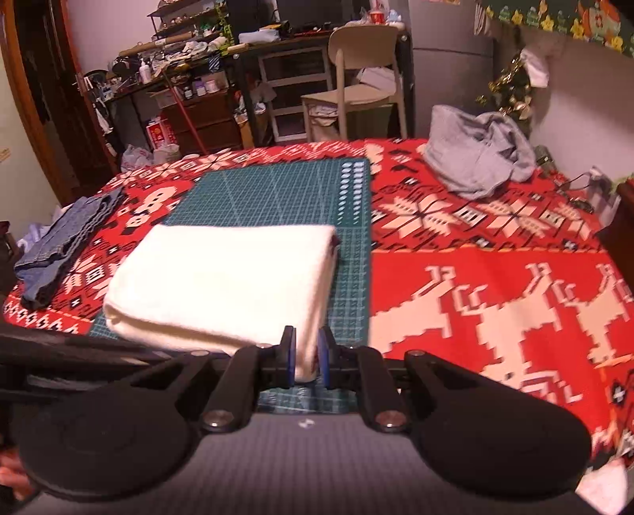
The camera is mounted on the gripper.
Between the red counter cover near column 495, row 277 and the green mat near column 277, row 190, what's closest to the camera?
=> red counter cover
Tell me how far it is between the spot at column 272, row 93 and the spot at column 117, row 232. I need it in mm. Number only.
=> 1650
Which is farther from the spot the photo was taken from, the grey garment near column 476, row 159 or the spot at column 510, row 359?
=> grey garment near column 476, row 159
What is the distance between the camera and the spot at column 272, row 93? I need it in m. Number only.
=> 1.691
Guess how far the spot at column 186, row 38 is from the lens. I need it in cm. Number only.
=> 148.4
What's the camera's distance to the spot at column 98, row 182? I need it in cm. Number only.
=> 208.7
